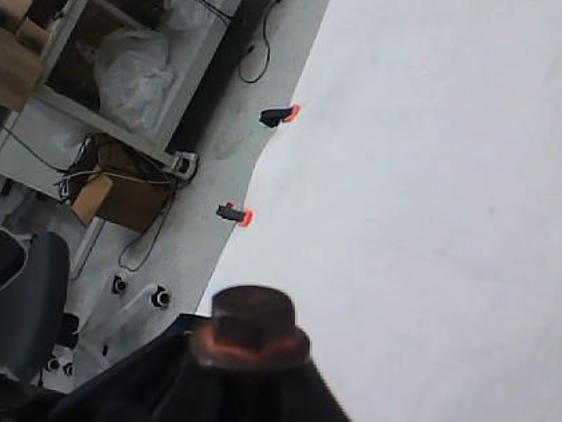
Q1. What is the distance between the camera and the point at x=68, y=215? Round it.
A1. From the viewpoint of this photo, the point at x=68, y=215 is 2.9 m away.

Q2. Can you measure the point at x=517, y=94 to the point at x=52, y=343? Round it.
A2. The point at x=517, y=94 and the point at x=52, y=343 are 1.6 m apart.

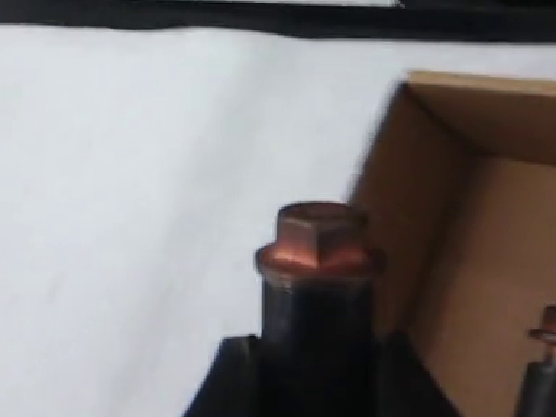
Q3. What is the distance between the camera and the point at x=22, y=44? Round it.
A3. From the viewpoint of this photo, the point at x=22, y=44 is 0.4 m away.

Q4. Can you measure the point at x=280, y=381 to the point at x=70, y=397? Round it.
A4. The point at x=280, y=381 and the point at x=70, y=397 are 0.2 m apart.

